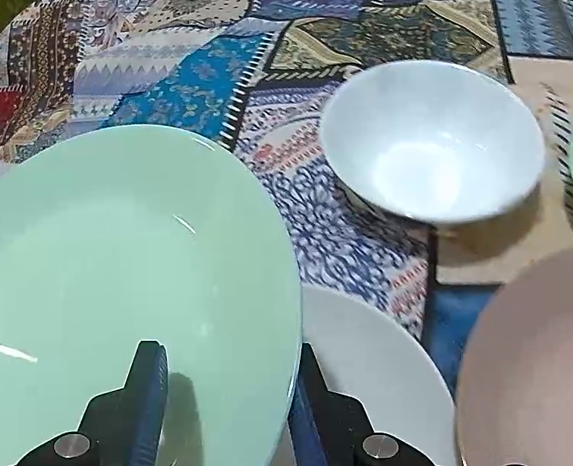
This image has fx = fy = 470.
How far do you reckon the spot at pixel column 10, row 347 is from the spot at pixel column 560, row 368, in cm? Format: JSON
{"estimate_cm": 24.9}
Which one is less deep in the scene, the spot at pixel column 377, row 37 or the spot at pixel column 83, row 193? Format: JSON
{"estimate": "spot at pixel column 83, row 193"}
i need the depth for the spot at pixel column 10, row 347
Answer in cm. Format: JSON
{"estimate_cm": 14.9}
Judging by depth only, is the spot at pixel column 560, row 368 nearer to the viewer than the spot at pixel column 372, row 177? Format: JSON
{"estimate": true}
Let me know the depth of the spot at pixel column 470, row 77. Answer in cm. Format: JSON
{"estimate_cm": 30.3}
what depth is the spot at pixel column 523, row 67 at
Answer in cm. Format: JSON
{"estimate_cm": 40.6}
So how far is the spot at pixel column 377, row 37 from the spot at pixel column 372, row 177, in cm? Format: JSON
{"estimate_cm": 22.8}
